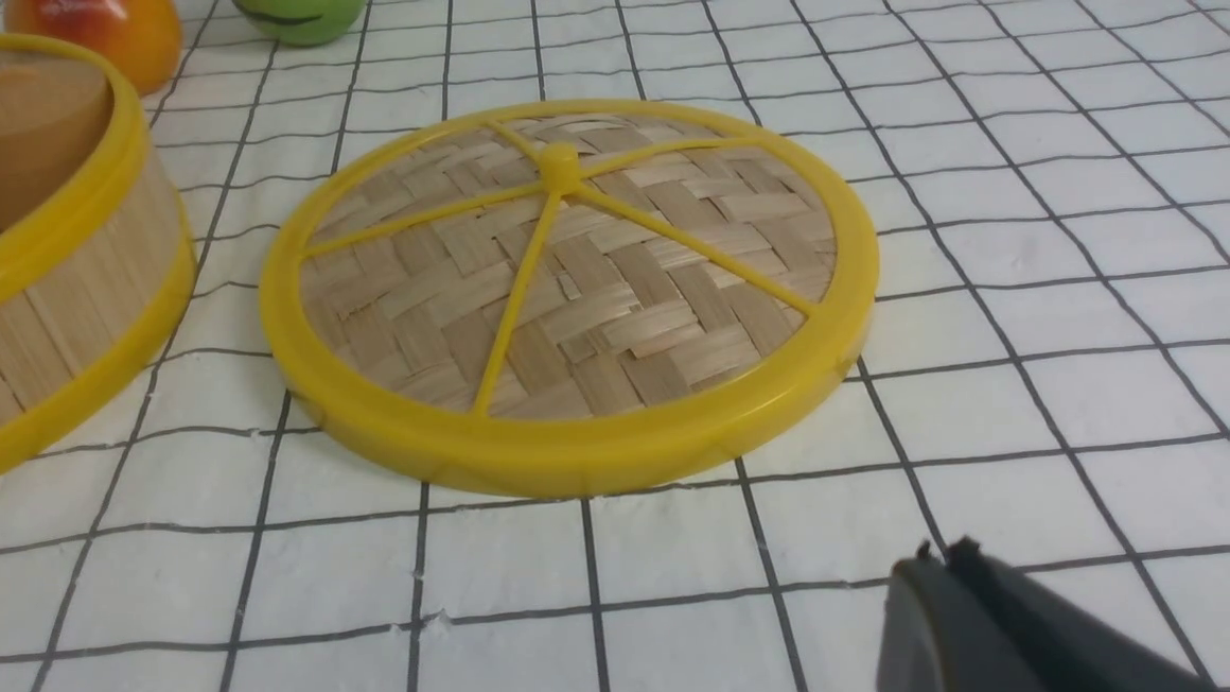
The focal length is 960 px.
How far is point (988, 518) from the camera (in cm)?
26.9
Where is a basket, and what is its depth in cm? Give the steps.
Location: (567, 288)
Edges: (261, 298), (872, 298)
Size in the image = 872 - 261 = 611 px
Real size ≈ 21.3 cm
Depth = focal length × real size / size in the image = 960 × 21.3 / 611 = 33.5 cm
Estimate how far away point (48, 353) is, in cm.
32.2
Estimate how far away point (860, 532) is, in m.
0.271
